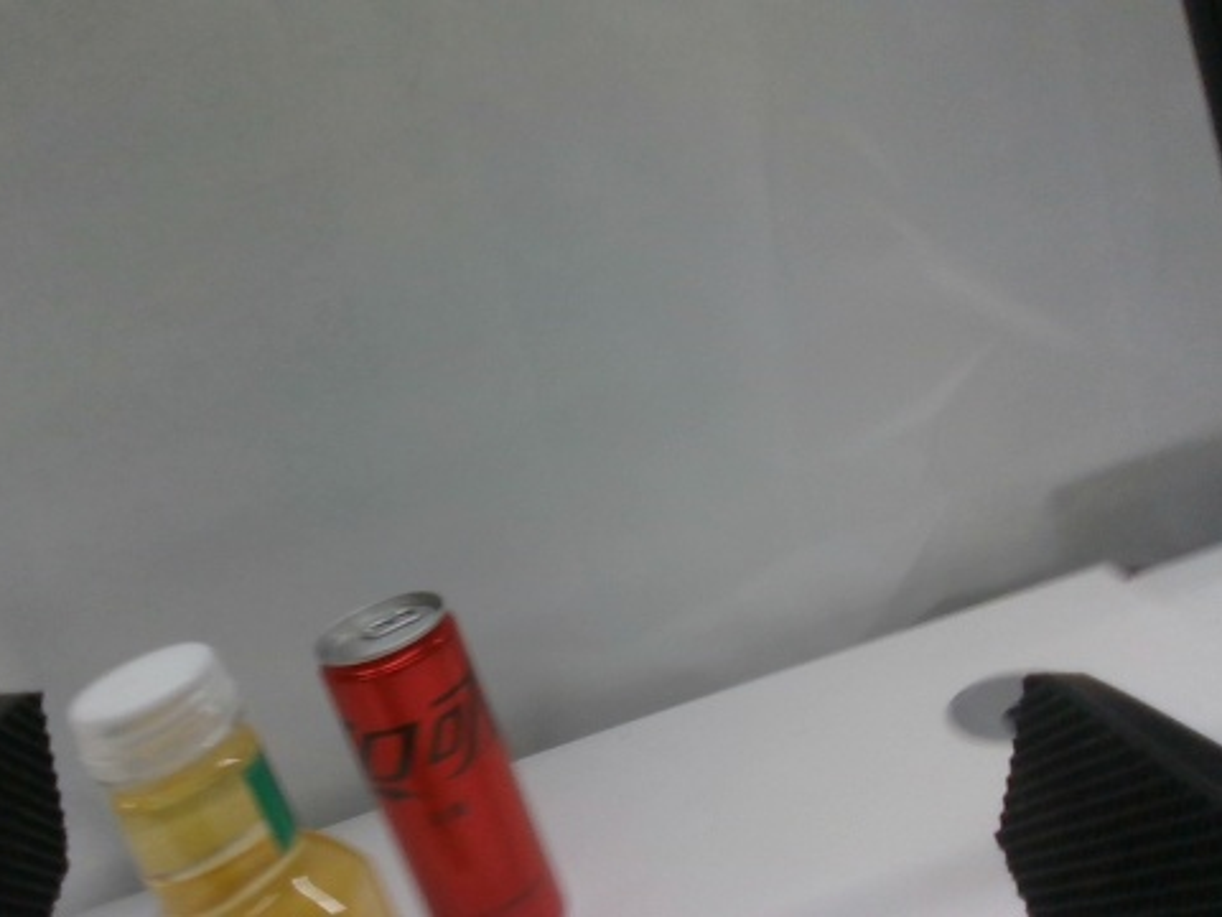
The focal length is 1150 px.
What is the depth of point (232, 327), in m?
0.576
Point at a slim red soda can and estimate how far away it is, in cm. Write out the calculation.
Pixel: (400, 676)
Opposite edges: (378, 794), (501, 745)
Apparent span = √((501 - 378)² + (794 - 745)²) = 132 px
Physical span ≈ 5.1 cm
Distance = focal length × physical span / apparent span = 1150 × 5.1 / 132 = 44.4 cm
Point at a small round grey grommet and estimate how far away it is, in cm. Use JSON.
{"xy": [983, 704], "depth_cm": 53.4}
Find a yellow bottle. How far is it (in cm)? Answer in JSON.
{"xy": [230, 864], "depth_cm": 29.4}
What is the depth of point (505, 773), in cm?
45.7
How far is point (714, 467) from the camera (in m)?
0.628
